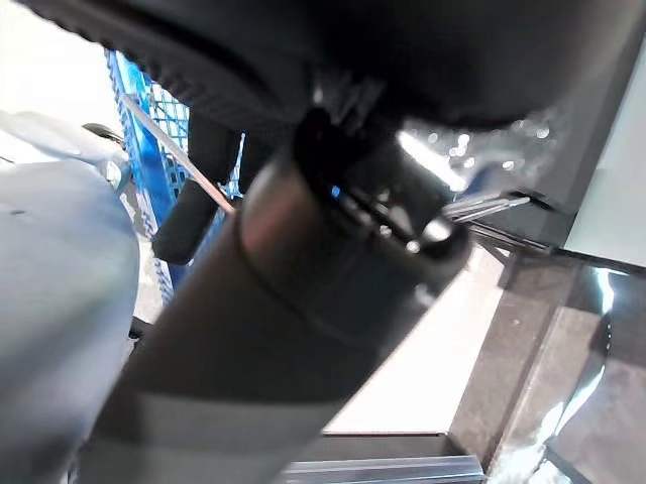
Estimate depth: the spot at pixel column 473, row 442. Answer in cm. Answer in a sentence.
=> I'd estimate 75.0 cm.
The spot at pixel column 532, row 466 and the spot at pixel column 594, row 235: which is further from the camera? Tell me briefly.
=> Farther: the spot at pixel column 532, row 466
depth from camera for the spot at pixel column 614, row 324
Answer in cm. Tell me briefly.
=> 68.1 cm.
Do you think the spot at pixel column 457, row 449 or the spot at pixel column 604, row 141 is closer to the camera? Answer in a sentence.
=> The spot at pixel column 604, row 141 is closer.
Find the depth of the spot at pixel column 587, row 111. Answer in cm. Tell me briefly.
=> Depth: 51.2 cm.
I need the actual distance from the spot at pixel column 457, row 449 to the spot at pixel column 587, row 111, not the on-screen one. Answer in cm. Tell me briefly.
=> Looks like 79.6 cm.
Please estimate how far the spot at pixel column 473, row 442 lies from the spot at pixel column 594, row 235. Answer in cm. Tell me briefly.
=> Around 55.3 cm.
